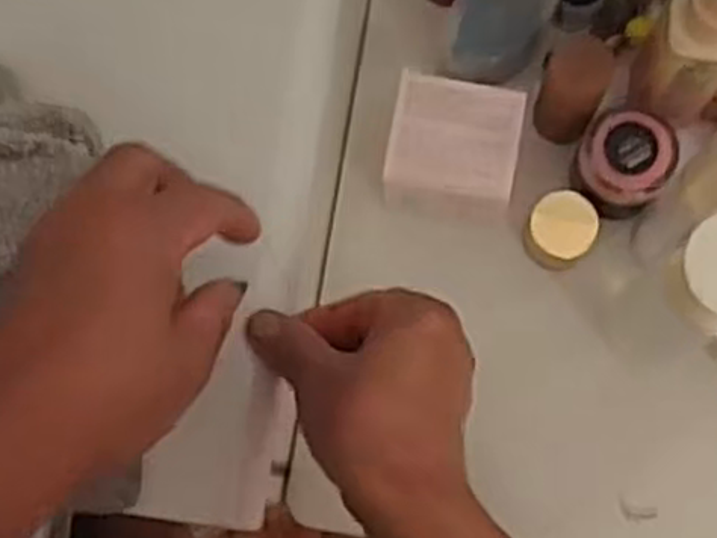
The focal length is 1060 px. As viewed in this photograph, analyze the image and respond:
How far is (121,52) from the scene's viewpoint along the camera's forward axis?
529 mm

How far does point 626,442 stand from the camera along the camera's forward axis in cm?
53.9

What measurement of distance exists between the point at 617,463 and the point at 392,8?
0.892 ft

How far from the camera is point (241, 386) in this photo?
0.456 m

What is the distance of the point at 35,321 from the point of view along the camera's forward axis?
1.076 ft

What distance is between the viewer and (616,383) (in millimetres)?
544

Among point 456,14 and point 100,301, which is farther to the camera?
point 456,14

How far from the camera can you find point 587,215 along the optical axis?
1.733ft

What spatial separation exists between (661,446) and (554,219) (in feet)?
0.430

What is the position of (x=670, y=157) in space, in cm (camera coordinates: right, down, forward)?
(15.2, -5.3, 51.7)

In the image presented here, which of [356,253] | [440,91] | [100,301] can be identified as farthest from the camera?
[356,253]

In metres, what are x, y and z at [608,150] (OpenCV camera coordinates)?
(0.121, -0.057, 0.518)

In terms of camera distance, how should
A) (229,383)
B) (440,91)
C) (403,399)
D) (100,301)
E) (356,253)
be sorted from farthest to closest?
(356,253), (440,91), (229,383), (403,399), (100,301)

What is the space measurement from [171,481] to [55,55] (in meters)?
0.212

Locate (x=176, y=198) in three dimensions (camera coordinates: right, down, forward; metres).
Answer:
(-0.062, -0.023, 0.373)

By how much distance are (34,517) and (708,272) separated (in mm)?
250

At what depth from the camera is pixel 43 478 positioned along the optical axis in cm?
32.2

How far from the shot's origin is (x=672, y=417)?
0.540 meters

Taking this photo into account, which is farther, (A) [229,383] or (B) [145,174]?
(A) [229,383]

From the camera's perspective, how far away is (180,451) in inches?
17.77

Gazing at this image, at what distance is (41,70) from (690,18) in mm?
296

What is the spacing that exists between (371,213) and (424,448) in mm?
224

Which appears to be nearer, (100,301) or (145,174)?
(100,301)
